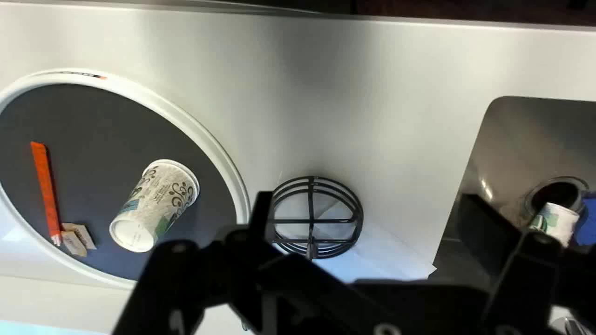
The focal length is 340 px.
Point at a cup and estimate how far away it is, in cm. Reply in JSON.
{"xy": [156, 204], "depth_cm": 47.2}
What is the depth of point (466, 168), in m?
0.511
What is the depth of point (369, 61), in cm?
43.4
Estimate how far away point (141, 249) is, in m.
0.465
